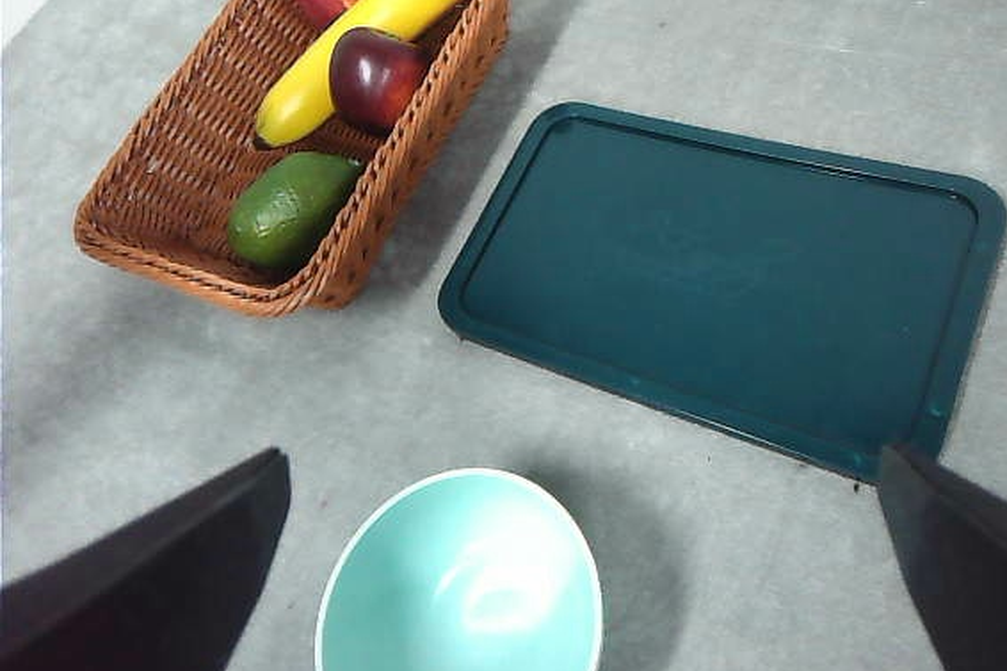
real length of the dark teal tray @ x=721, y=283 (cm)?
26.8 centimeters
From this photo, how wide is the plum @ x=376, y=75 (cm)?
5.1 centimeters
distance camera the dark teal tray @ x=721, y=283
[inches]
16.3 inches
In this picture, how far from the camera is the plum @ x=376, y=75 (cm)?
46.4 centimeters
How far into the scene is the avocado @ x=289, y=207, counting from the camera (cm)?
44.3 centimeters
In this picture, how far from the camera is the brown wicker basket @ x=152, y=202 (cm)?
50.6 centimeters
